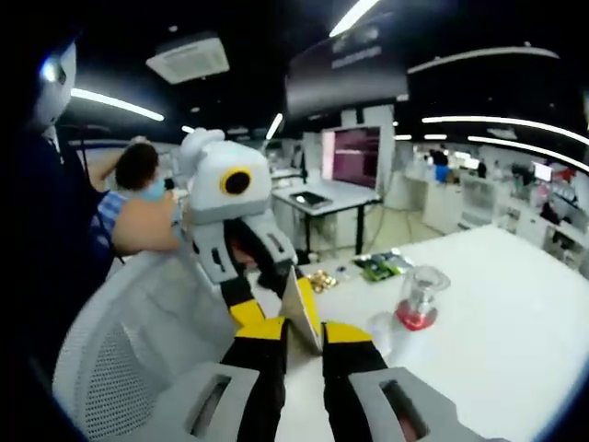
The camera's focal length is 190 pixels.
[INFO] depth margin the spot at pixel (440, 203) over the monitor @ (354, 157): 162 centimeters.
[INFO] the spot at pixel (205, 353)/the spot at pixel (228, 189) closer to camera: The spot at pixel (228, 189).
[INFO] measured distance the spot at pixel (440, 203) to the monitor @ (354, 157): 237 centimeters.
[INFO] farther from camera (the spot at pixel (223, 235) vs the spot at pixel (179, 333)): The spot at pixel (179, 333).
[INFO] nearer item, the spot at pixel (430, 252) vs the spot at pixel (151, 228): The spot at pixel (151, 228).
